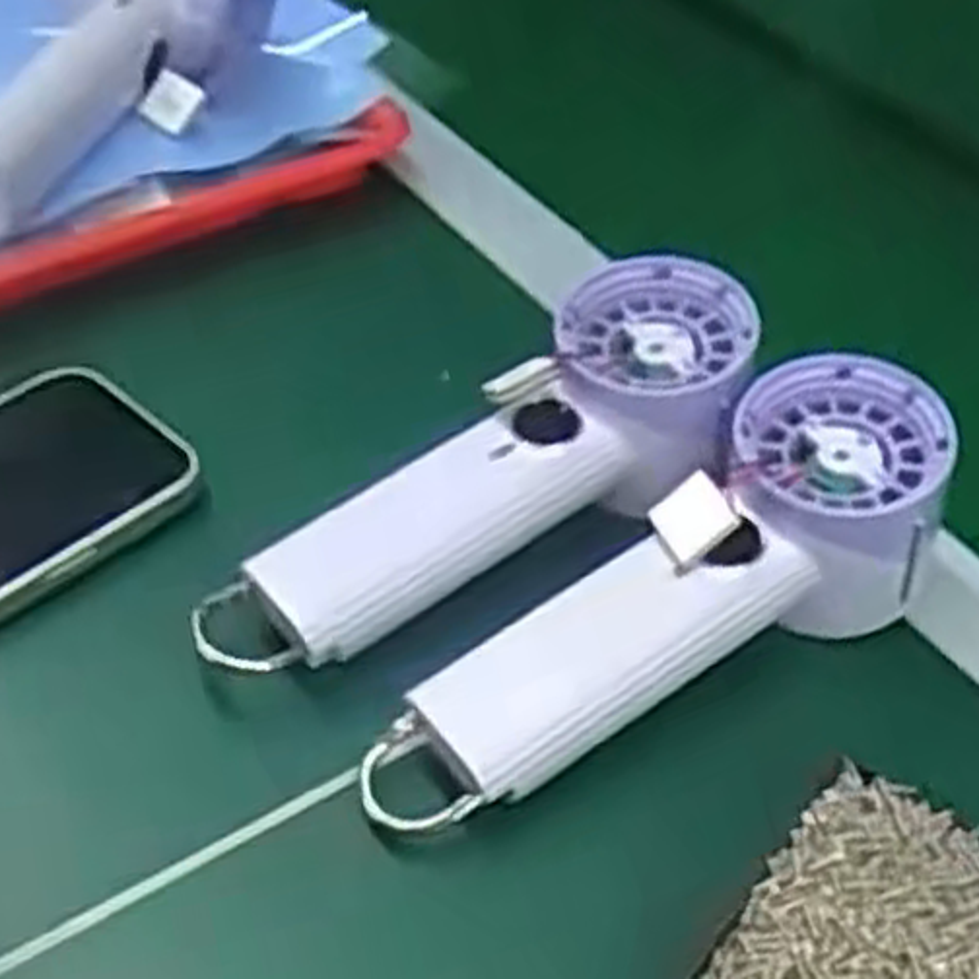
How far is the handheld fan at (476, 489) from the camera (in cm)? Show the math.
Opposite edges: (255, 671), (733, 275)
True size: about 18.9 cm
Size in the image = sqrt((733 - 255)^2 + (671 - 275)^2) = 621 px
Focal length: about 1480 px
Depth = focal length * true size / size in the image = 1480 * 18.9 / 621 = 45.0 cm
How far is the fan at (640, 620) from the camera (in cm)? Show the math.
Opposite edges: (409, 836), (918, 374)
True size: about 19.6 cm
Size in the image = sqrt((918 - 409)^2 + (836 - 374)^2) = 687 px
Depth = focal length * true size / size in the image = 1480 * 19.6 / 687 = 42.2 cm
